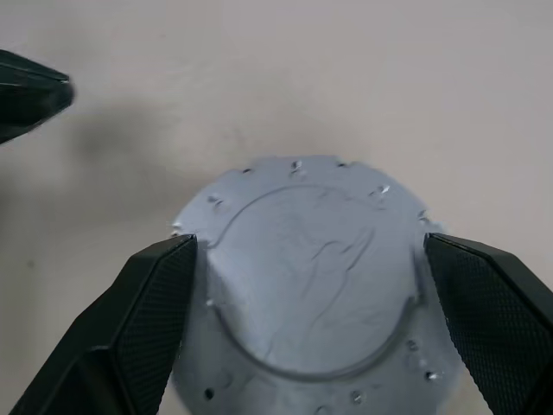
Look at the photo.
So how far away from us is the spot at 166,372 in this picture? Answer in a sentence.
The camera depth at the spot at 166,372 is 2.9 in.
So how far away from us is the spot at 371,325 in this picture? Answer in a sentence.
The camera depth at the spot at 371,325 is 3.4 in.
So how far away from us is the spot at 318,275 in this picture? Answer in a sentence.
The camera depth at the spot at 318,275 is 3.6 in.
